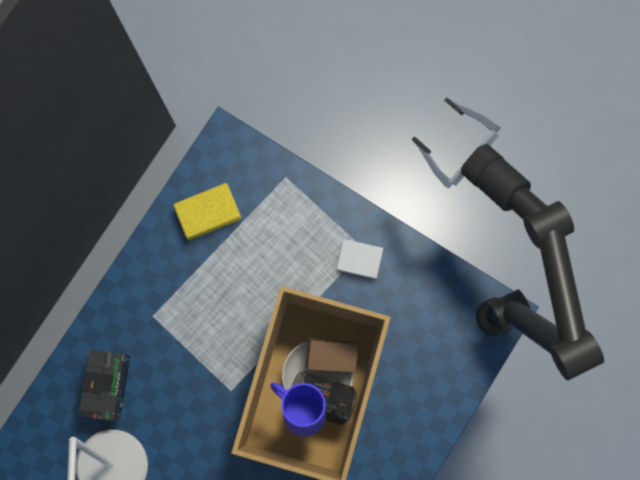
What's the distance from my viewpoint to the mug located at 301,408? In metres, please. ~1.88 metres
Please report the distance between the lens and the box located at 359,259. In metres, please. ~2.04 metres
Estimate the distance between the camera and pixel 570,243. In metres, please. ~2.69 metres
How far off is pixel 374,358 from whoever took this picture? In metres, please. ~1.82 metres
Which is closer to the camera if you compare pixel 113,190 and pixel 226,194? pixel 226,194
